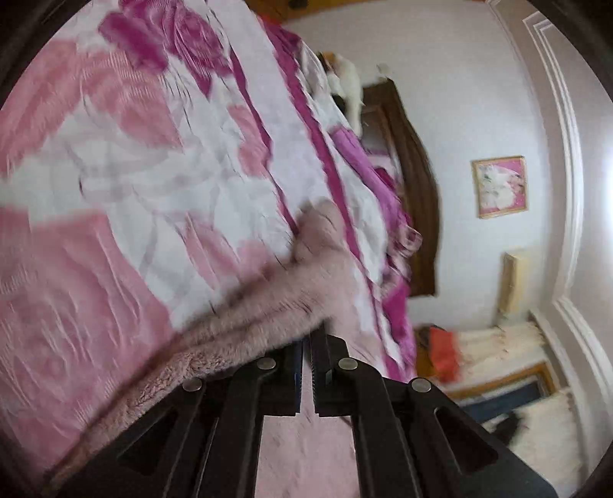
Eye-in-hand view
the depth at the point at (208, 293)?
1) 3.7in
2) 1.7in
1) 3.7in
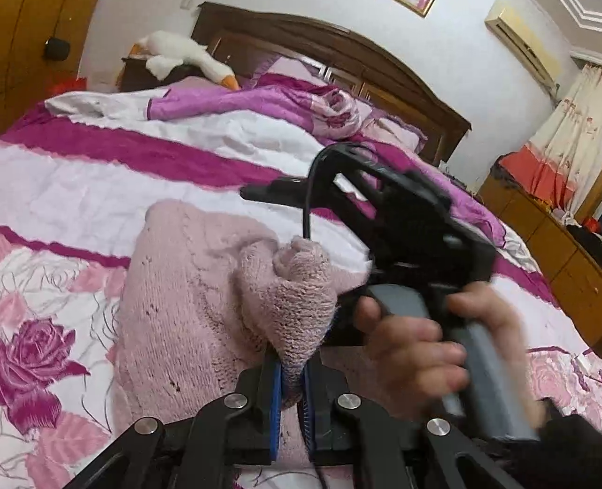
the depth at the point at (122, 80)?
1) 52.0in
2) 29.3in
1) 52.0in
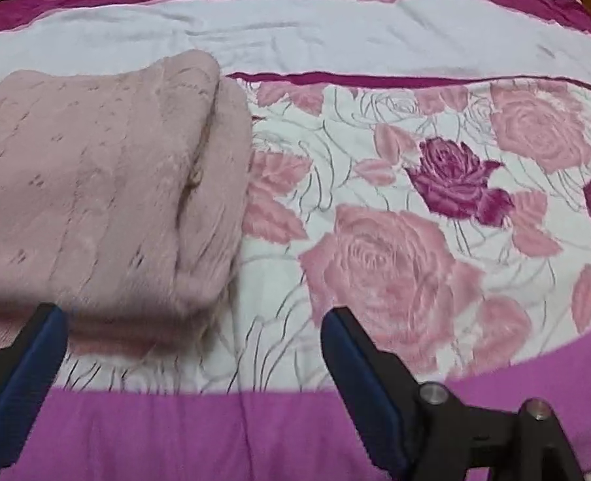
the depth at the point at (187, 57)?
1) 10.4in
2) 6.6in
1) 10.4in
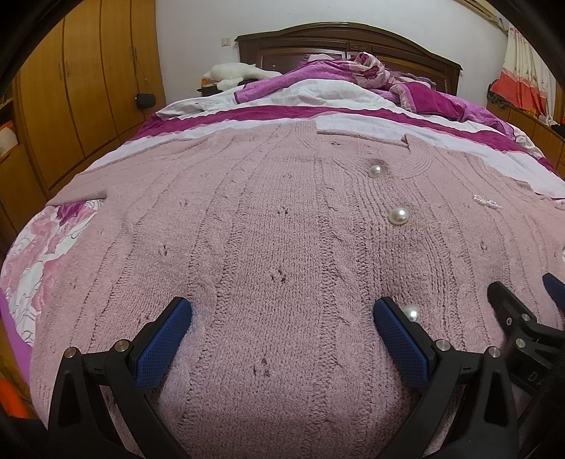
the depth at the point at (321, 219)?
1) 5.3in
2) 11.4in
1) 5.3in
